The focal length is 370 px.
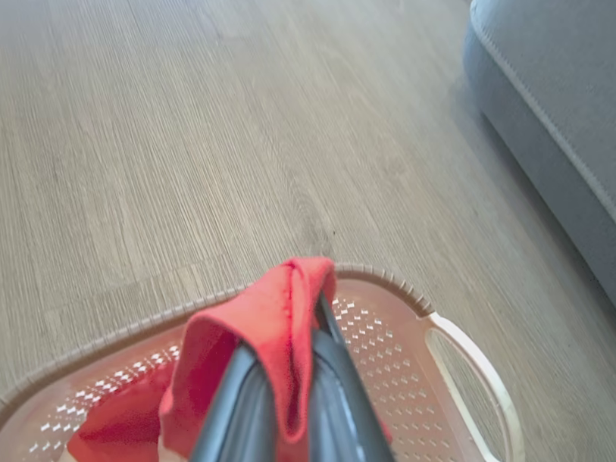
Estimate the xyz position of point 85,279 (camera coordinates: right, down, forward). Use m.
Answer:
(-0.218, 0.047, 0.358)

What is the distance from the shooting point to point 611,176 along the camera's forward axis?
0.37 m

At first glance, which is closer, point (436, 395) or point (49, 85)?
point (436, 395)

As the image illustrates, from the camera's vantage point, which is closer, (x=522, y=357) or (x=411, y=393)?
(x=411, y=393)

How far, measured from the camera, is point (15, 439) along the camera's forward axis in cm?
18.8

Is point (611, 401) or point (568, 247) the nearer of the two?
point (611, 401)

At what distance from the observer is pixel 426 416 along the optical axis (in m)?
0.28

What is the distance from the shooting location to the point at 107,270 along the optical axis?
36.6cm

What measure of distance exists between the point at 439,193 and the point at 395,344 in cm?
27.1

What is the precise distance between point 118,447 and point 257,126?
37.0 cm

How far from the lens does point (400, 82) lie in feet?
1.84

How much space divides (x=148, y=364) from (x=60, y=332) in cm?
15.2

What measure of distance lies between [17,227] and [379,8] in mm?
613

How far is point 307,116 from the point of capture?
1.627 feet

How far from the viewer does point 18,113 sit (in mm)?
414

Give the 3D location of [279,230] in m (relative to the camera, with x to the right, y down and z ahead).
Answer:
(-0.032, 0.000, 0.421)

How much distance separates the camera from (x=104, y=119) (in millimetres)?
433

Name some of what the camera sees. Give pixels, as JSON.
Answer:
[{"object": "clothing", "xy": [268, 314]}]
